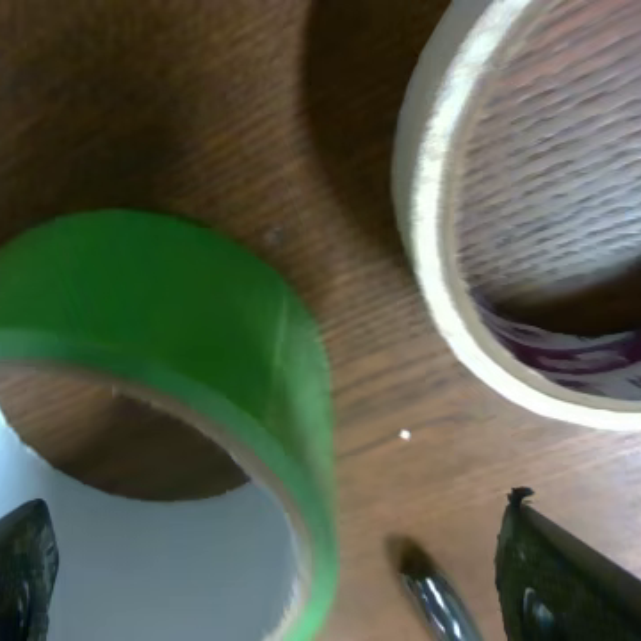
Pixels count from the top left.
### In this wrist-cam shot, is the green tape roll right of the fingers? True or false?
false

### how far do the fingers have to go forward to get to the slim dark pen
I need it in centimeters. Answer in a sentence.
Counting only the direction the gripper points, the slim dark pen is ahead of the jaw tips by 4.7 cm.

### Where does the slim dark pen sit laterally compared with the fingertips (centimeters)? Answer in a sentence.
The lateral offset of the slim dark pen from the gripper fingertips is 4.4 cm right.

